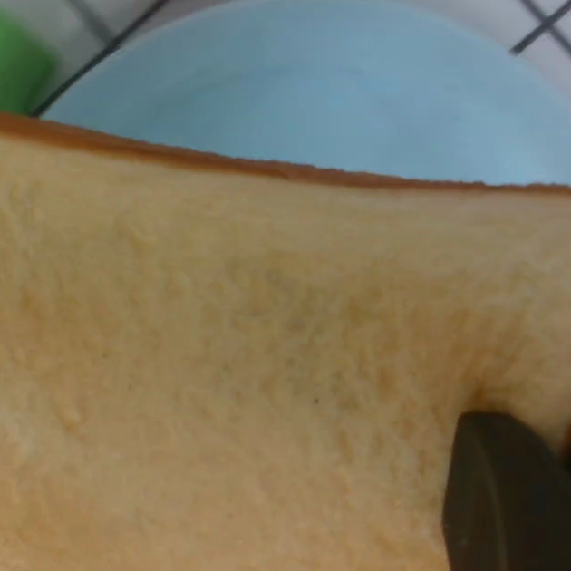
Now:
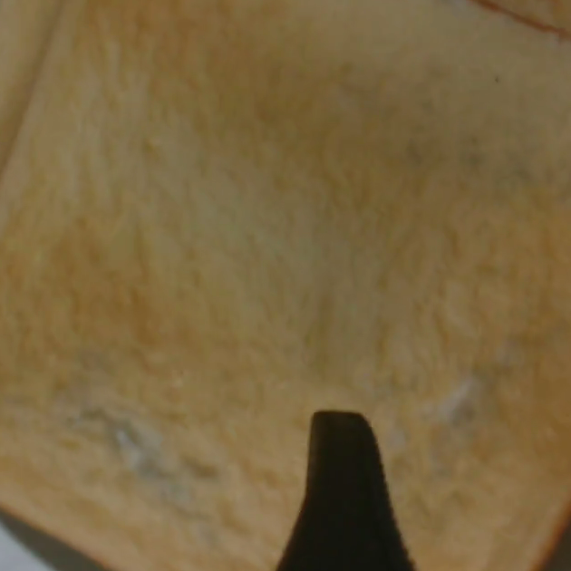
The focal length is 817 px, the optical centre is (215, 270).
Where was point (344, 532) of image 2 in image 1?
on the gripper
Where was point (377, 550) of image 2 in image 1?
on the gripper
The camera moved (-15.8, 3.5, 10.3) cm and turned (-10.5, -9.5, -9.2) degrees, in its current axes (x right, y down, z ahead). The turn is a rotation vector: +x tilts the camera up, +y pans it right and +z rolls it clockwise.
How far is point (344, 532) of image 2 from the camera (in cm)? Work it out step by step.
Match in image 1: it moves with the camera, so can't triangulate
Estimated depth ≈ 8.8 cm
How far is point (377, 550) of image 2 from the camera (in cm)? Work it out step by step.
Match in image 1: it moves with the camera, so can't triangulate
Estimated depth ≈ 8.5 cm
